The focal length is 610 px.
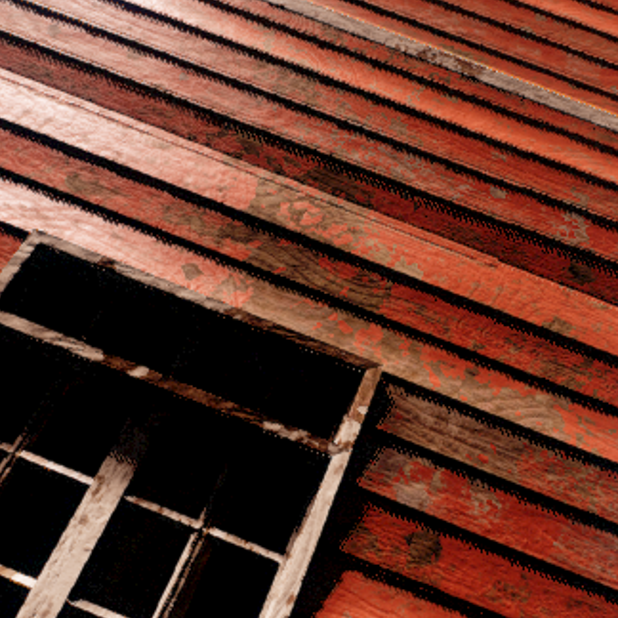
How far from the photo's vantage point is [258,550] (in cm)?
200

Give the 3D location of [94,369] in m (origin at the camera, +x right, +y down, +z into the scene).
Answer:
(-0.74, 0.22, 2.22)

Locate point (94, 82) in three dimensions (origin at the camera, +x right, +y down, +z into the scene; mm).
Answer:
(-927, -989, 2814)

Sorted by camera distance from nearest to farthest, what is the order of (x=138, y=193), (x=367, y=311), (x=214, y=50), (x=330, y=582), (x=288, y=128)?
(x=330, y=582)
(x=367, y=311)
(x=138, y=193)
(x=288, y=128)
(x=214, y=50)

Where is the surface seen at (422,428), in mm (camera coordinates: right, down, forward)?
(418, 433, 2161)

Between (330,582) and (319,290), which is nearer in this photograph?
(330,582)

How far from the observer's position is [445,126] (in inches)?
111

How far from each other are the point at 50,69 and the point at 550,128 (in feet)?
7.53

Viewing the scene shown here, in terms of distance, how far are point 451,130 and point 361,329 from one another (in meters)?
1.13

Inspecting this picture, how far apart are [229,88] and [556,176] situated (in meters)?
1.54

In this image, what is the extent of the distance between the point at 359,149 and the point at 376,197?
10.1 inches

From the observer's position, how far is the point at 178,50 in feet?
9.56

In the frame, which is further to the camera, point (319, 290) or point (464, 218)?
point (464, 218)

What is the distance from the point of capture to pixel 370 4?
314 centimetres

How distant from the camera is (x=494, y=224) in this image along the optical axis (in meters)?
2.59

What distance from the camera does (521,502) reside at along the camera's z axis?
6.77ft

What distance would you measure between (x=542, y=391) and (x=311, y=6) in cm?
219

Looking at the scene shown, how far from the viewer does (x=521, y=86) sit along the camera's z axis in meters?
2.95

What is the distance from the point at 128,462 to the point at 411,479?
0.96 metres

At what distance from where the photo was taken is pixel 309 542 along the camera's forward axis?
6.35 feet

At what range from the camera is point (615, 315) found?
240cm

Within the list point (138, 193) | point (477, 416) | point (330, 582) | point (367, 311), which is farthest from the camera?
point (138, 193)

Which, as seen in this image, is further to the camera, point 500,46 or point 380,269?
point 500,46
